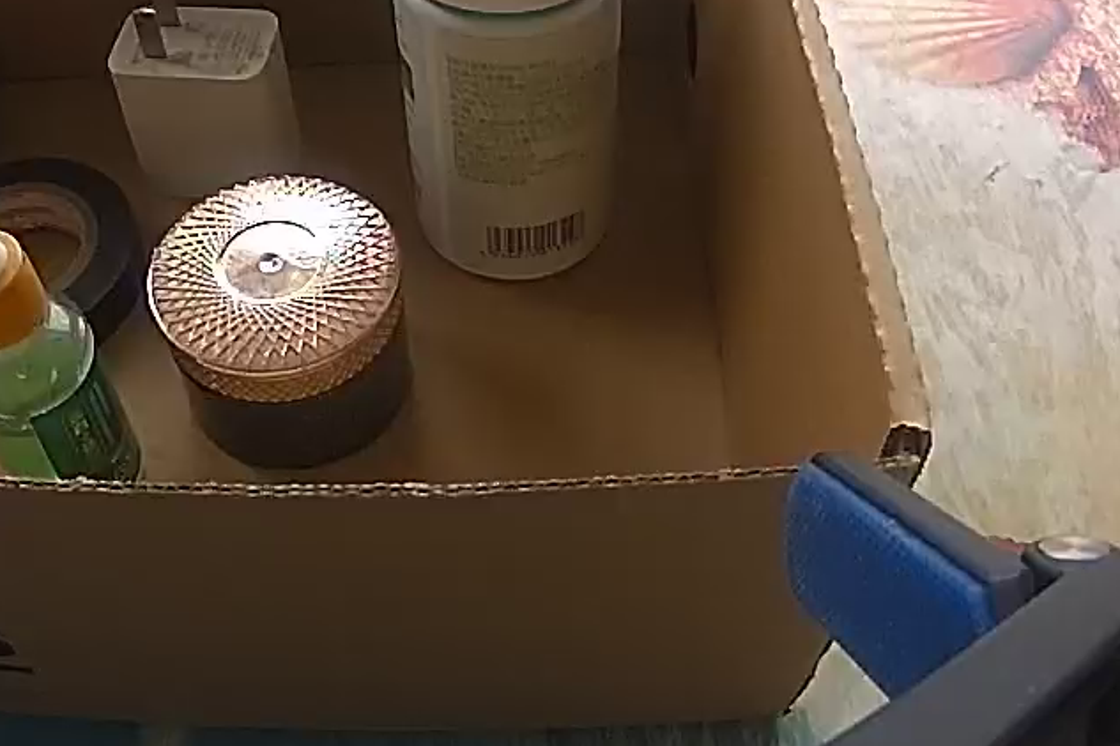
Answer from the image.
> Quick one: is the cardboard box at <807, 133> farther from the lens than the black tape roll, or closer?
Closer
> Is the copper-lidded jar under 5 inches wide? Return a boolean.
True
> Seen in the photo, is the white charger positioned left or right of the green dropper bottle at <29, 354>?
Right
> Moving the black tape roll toward the cardboard box at <807, 133>: is that a move to the left or to the right in this view?
Right
> Which way must the white bottle at <506, 62> move to reach the black tape roll, left or right?
Left
> Given that the green dropper bottle at <29, 354> won't move, must the copper-lidded jar go left or right to reach it?
Left
> With respect to the image's vertical axis, is the green dropper bottle at <29, 354> displaced down or up from the cardboard box at <807, 133>?
Down
> Compared to the white bottle at <506, 62>, which way vertically is the copper-lidded jar in the image, down or up?
Down
